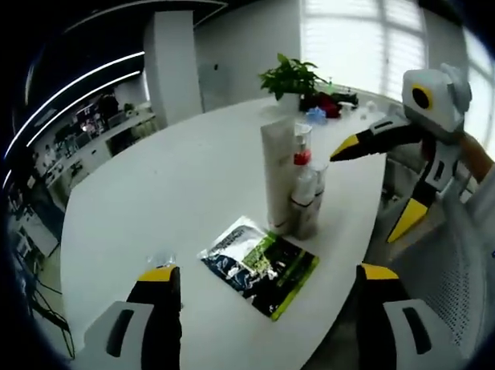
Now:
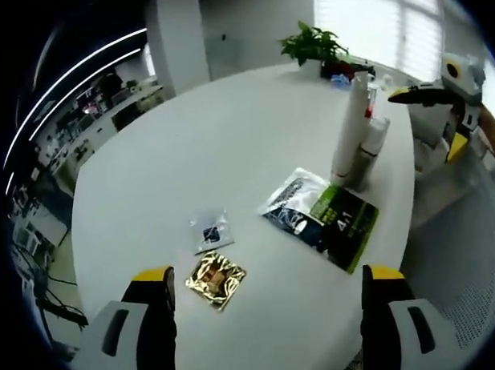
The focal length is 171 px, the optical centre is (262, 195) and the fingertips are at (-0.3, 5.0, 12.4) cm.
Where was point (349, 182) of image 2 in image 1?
[287, 231]
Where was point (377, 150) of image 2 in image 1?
[310, 200]
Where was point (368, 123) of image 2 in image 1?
[297, 173]
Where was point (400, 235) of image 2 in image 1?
[343, 283]
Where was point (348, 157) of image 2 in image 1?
[280, 208]
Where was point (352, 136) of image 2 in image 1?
[279, 188]
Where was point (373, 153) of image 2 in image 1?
[304, 203]
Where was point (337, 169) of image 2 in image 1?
[272, 219]
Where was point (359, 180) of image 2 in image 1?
[297, 229]
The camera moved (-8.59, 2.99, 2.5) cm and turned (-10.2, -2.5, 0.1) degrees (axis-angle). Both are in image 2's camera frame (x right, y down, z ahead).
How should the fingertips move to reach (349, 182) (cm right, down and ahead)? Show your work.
Same point in image 1: (287, 231)
Lens distortion: too large to triangulate
Estimated depth ≈ 24.9 cm
Right of the camera ≈ 14.0 cm
Down from the camera ≈ -2.2 cm
From the fingertips = (right, down, depth) - fingertips = (14.0, -2.2, 24.9) - (-0.3, 5.0, 12.4) = (14.3, -7.2, 12.5) cm
Between the fingers? no
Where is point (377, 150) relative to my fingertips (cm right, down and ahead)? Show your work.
Same point in image 1: (310, 200)
Lens distortion: too large to triangulate
Estimated depth ≈ 18.7 cm
Right of the camera ≈ 15.6 cm
Down from the camera ≈ -6.1 cm
From the fingertips = (right, down, depth) - fingertips = (15.6, -6.1, 18.7) - (-0.3, 5.0, 12.4) = (15.9, -11.1, 6.3) cm
Between the fingers? no
